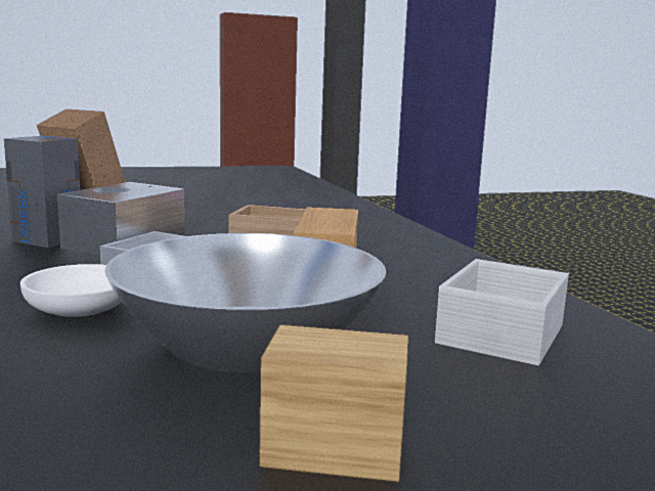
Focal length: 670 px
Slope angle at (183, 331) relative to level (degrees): 56 deg
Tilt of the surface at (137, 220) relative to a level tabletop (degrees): 90 deg
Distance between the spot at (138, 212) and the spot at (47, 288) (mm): 162 millimeters
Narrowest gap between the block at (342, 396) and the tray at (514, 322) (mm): 132 millimeters
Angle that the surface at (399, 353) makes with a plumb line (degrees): 90 deg
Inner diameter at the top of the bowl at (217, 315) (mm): 181 millimeters
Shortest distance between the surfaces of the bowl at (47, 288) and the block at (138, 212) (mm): 100 millimeters
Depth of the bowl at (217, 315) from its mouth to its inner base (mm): 50 millimeters
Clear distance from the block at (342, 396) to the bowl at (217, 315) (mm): 26 millimeters
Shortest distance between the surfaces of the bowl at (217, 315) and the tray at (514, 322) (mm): 41 millimeters
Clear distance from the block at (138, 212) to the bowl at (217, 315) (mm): 155 millimeters
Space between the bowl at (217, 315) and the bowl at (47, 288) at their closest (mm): 27 millimeters
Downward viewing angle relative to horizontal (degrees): 14 deg
